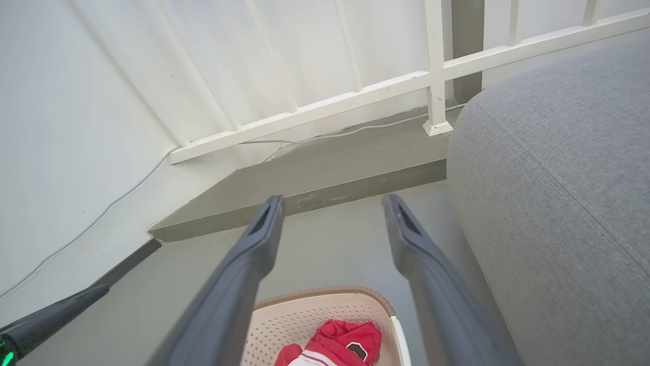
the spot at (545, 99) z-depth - 27.0 cm
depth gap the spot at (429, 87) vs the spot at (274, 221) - 56.4 cm
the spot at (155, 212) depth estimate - 83.1 cm
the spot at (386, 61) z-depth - 83.5 cm
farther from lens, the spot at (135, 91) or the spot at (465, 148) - the spot at (135, 91)
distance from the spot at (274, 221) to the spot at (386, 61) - 88.6 cm
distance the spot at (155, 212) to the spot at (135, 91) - 38.9 cm
